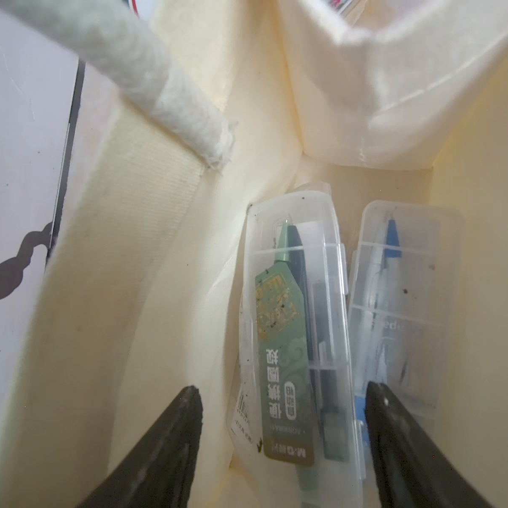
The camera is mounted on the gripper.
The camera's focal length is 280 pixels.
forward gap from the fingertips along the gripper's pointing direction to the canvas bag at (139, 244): 6 mm.
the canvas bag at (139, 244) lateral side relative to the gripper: Left.
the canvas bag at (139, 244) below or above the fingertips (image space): Above.
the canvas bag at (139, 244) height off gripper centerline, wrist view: Up by 53 mm.
